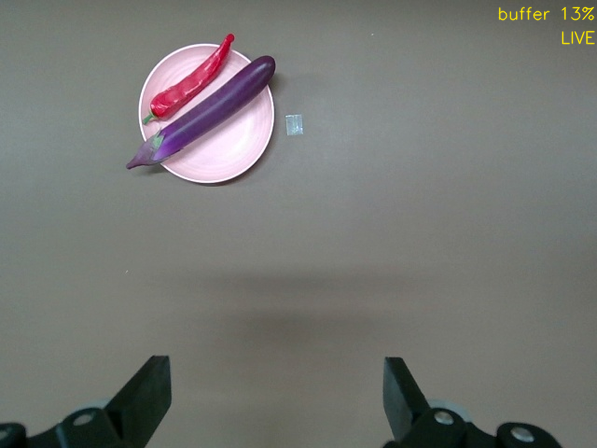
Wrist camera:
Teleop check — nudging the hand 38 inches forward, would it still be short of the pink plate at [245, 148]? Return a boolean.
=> false
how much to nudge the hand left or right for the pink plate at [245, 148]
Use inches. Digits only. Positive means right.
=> -3.0
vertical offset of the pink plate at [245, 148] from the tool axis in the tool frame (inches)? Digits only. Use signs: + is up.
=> +5.8
